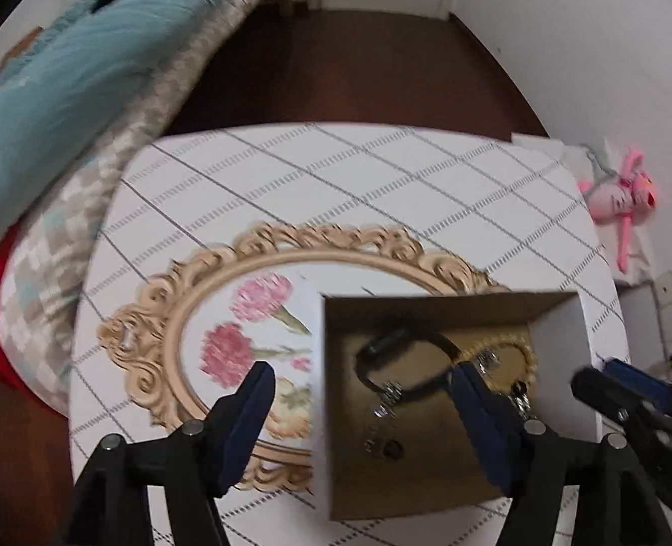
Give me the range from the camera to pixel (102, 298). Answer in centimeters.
23.0 cm
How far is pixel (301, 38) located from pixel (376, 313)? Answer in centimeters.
163.5 cm
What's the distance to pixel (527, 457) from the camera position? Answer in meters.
0.058 m
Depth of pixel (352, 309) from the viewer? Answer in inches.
7.0 in
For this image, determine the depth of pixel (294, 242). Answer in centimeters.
25.3 cm
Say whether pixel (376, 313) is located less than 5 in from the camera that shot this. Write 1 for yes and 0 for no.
0
